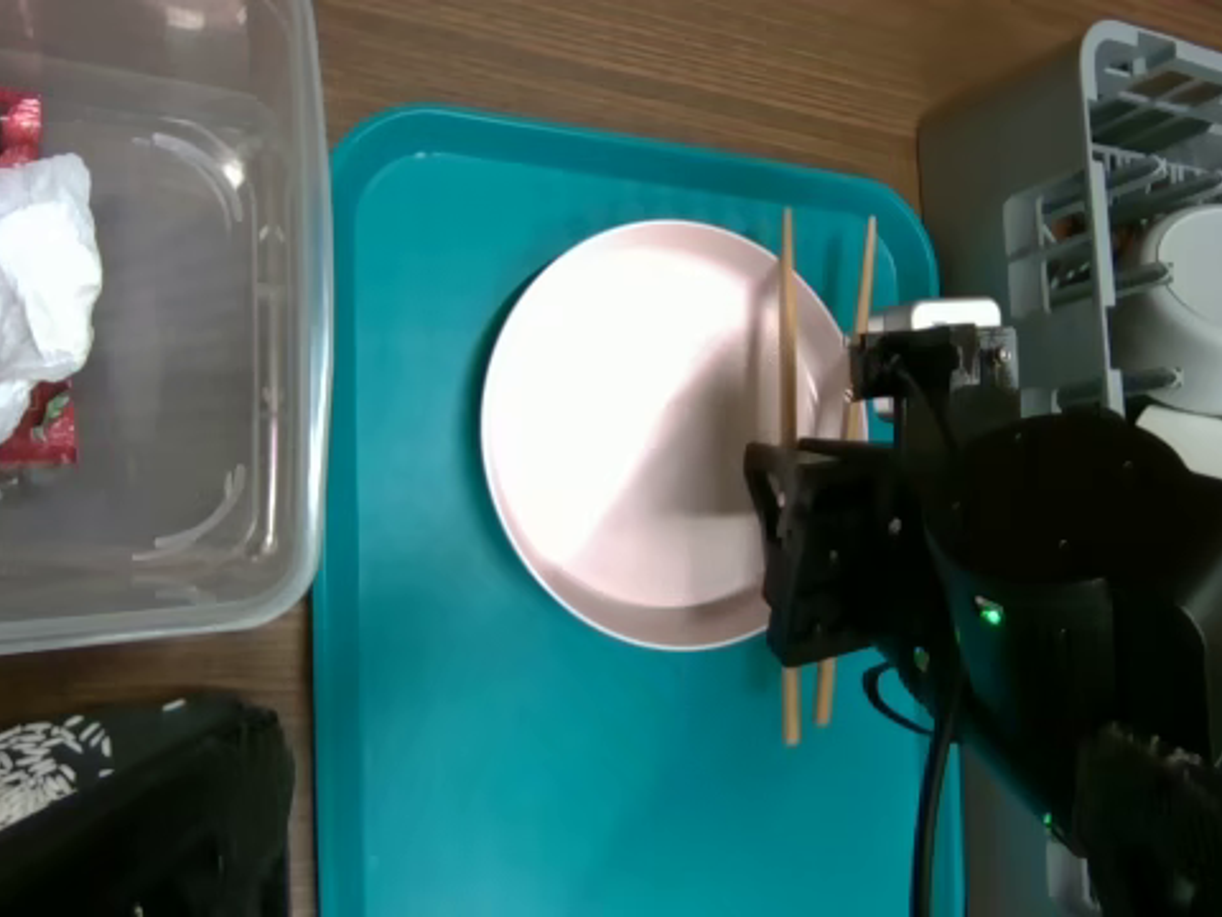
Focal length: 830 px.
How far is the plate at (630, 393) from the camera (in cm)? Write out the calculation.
True span ≈ 17.6 cm
Edges: (628, 225), (628, 640)
Span in pixels = 640 - 225 = 415 px
Distance = focal length × true span / span in pixels = 830 × 17.6 / 415 = 35.2 cm
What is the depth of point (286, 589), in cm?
21.3
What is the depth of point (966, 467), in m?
0.20
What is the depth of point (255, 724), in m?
0.09
